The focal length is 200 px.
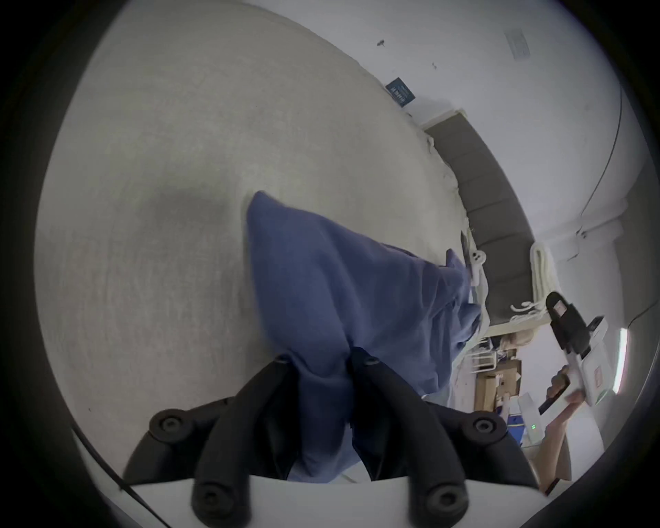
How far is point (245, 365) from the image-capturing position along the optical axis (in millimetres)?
89

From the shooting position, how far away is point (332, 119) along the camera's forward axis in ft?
0.69

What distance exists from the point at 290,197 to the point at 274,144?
0.171 feet

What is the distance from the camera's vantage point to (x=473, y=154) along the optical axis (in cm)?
68.2

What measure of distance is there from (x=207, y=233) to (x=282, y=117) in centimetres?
14.0

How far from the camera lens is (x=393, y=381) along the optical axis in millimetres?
68

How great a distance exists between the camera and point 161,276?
0.07 metres

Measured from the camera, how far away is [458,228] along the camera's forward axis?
0.57 meters

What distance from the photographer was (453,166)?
761 millimetres

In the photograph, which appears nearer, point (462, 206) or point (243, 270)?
point (243, 270)

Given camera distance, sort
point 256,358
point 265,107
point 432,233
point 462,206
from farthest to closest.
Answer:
point 462,206
point 432,233
point 265,107
point 256,358

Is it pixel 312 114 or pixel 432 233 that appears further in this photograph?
pixel 432 233

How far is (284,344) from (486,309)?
788 millimetres

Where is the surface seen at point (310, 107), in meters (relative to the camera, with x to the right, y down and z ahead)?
(-0.024, -0.190, 0.185)

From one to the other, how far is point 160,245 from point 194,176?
4.6 cm

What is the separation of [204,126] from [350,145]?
0.18 m

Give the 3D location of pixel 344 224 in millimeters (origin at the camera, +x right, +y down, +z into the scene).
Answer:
(12, -36, 173)

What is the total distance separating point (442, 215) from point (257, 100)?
48.7 cm

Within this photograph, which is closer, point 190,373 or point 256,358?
point 190,373

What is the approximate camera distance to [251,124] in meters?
0.12

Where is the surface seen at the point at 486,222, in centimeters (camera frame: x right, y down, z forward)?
(64.3, -17.6, 62.8)

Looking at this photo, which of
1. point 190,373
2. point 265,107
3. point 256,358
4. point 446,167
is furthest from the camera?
point 446,167

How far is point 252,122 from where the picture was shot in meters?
0.12
